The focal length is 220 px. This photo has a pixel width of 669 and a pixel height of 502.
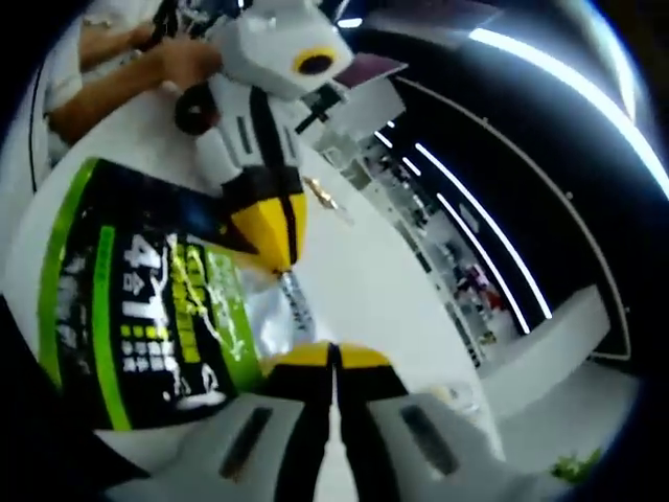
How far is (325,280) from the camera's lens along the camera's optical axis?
0.201 meters

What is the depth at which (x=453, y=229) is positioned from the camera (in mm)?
4658

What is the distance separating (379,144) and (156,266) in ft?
17.760

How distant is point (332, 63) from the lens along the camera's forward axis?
0.103m

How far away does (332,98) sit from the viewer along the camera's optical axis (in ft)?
1.993

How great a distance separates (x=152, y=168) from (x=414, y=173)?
549.1 cm

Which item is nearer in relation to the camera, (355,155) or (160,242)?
(160,242)

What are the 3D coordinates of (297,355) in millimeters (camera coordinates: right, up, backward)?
(-17, -53, -99)

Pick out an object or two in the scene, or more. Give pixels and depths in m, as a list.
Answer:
- pack (157, 303): 0.066 m

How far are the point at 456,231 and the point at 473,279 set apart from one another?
123.6 cm

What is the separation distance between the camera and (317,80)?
0.118 metres

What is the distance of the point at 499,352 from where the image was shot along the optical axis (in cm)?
220.7

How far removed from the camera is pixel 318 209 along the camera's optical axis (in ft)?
1.018

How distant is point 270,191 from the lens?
130mm

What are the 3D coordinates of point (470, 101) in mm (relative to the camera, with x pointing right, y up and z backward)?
(1931, 2033, -2086)

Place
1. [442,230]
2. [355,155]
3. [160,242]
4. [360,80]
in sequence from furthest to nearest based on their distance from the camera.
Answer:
[442,230] > [355,155] > [360,80] > [160,242]

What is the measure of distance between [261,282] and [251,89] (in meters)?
0.129

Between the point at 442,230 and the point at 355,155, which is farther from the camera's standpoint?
the point at 442,230
